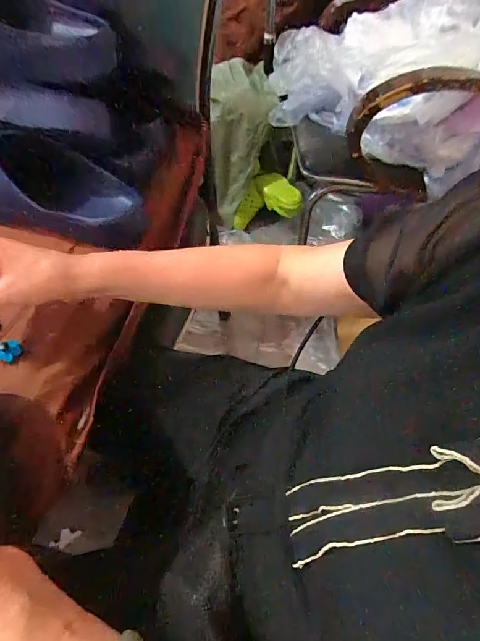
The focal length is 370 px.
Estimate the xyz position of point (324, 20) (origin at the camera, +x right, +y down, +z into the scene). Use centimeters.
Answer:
(25.8, -86.8, 117.3)

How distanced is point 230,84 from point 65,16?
95.6 centimetres

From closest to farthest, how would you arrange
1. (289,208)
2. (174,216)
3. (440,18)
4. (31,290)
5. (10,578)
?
(10,578)
(31,290)
(174,216)
(440,18)
(289,208)

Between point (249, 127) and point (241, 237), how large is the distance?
35.7cm

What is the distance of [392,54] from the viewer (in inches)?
34.79

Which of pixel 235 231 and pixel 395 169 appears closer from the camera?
pixel 395 169

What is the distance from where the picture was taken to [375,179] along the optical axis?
95.5 centimetres

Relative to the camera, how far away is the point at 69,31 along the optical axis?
0.52 m

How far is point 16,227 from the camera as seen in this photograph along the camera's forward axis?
0.55m

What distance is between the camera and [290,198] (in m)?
1.36

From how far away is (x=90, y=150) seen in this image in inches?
21.71

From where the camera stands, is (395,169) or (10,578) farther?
(395,169)

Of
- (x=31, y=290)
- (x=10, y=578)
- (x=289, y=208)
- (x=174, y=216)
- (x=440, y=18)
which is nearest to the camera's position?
(x=10, y=578)

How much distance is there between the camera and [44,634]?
21.2 centimetres

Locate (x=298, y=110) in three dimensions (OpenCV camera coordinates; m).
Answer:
(0.163, -0.551, 1.047)

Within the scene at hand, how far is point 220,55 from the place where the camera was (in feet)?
6.01

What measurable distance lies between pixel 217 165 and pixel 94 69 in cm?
90.0

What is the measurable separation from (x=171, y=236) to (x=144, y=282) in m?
0.39

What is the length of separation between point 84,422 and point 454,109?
3.278 feet

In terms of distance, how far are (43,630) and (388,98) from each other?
957mm

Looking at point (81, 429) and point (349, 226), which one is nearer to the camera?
point (81, 429)

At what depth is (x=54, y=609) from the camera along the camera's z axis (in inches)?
9.00

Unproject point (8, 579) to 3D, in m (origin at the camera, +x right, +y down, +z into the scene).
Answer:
(-0.139, 0.158, 0.225)
